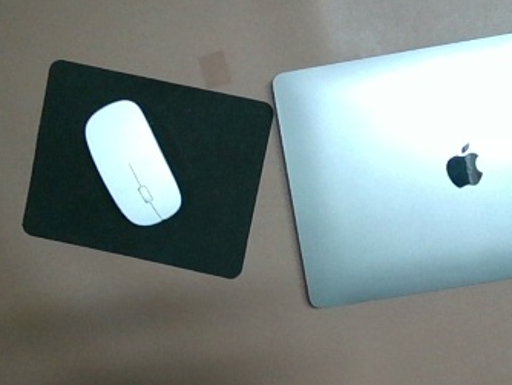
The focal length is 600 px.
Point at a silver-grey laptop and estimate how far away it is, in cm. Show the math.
Location: (468, 163)
Opposite edges: (444, 46), (484, 282)
Size in pixels = √((484 - 444)² + (282 - 46)²) = 239 px
Actual size ≈ 21.1 cm
Distance from the camera = focal length · actual size / size in pixels = 600 · 21.1 / 239 = 53.0 cm
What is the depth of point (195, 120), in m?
0.531
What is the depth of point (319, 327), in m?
0.546
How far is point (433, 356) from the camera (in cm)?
54.4
